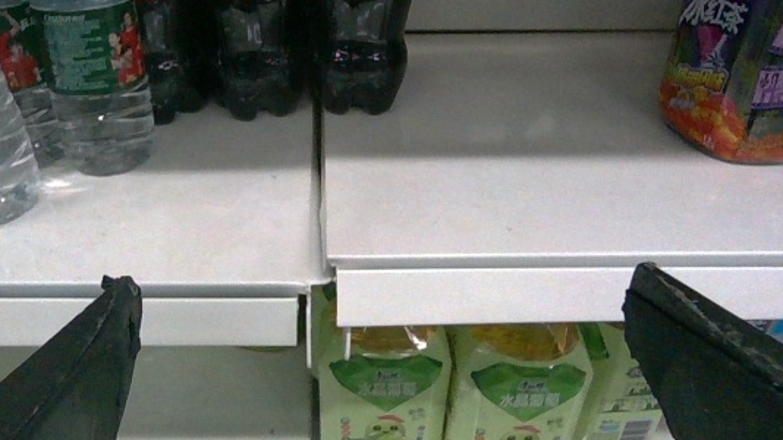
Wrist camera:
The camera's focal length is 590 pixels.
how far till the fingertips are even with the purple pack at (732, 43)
About 286mm.
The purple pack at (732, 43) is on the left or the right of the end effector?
Right.
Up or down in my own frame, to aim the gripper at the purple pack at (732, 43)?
Down.
